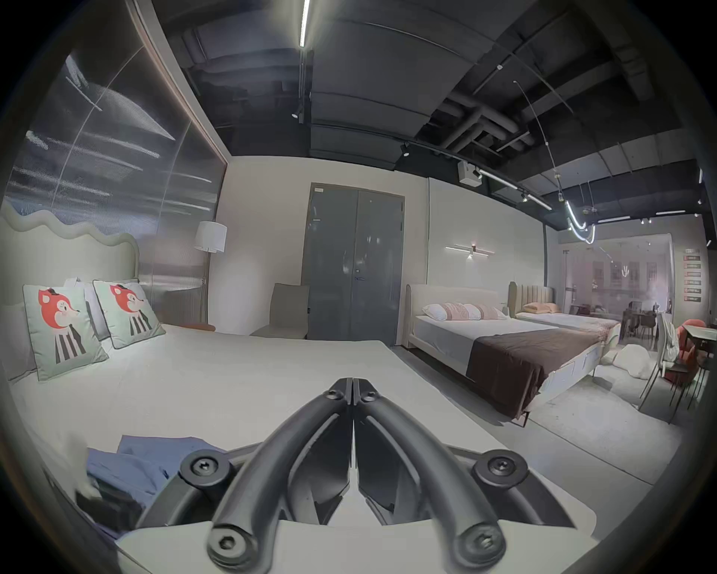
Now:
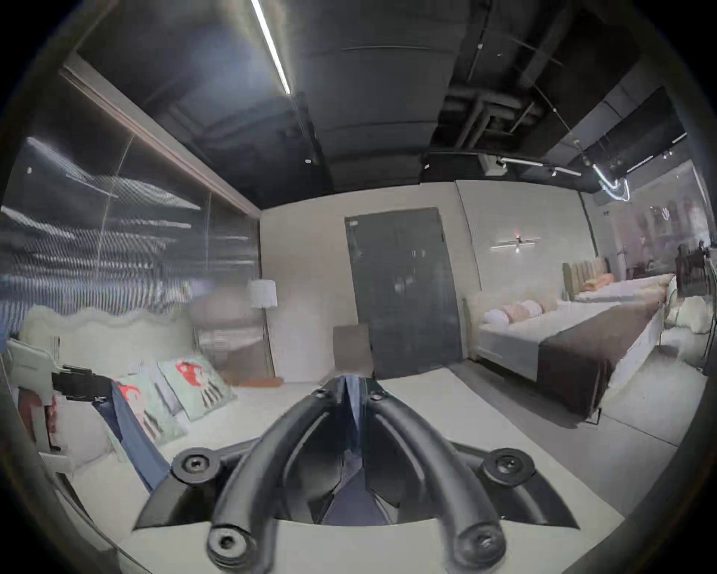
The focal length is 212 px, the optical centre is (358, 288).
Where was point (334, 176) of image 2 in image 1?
[313, 140]
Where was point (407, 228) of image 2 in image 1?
[369, 208]
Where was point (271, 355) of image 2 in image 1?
[207, 302]
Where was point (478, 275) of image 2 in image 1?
[427, 269]
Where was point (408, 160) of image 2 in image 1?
[389, 144]
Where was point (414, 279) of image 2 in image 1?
[364, 262]
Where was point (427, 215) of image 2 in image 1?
[392, 201]
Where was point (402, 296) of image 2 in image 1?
[348, 276]
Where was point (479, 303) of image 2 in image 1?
[421, 295]
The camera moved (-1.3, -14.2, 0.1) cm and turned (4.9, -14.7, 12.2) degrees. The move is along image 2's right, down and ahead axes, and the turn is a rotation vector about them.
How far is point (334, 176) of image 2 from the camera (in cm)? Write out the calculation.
Same point in image 1: (313, 140)
Lens distortion: too large to triangulate
Depth ≈ 271.6 cm
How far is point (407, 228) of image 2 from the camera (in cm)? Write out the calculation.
Same point in image 1: (369, 208)
Lens distortion: small
Without the rotation = (369, 208) rotated by (-4.9, 14.7, -12.2) degrees = (408, 219)
Disparity in y = 219 - 228 = -9 px, too small to triangulate
Depth ≈ 302.4 cm
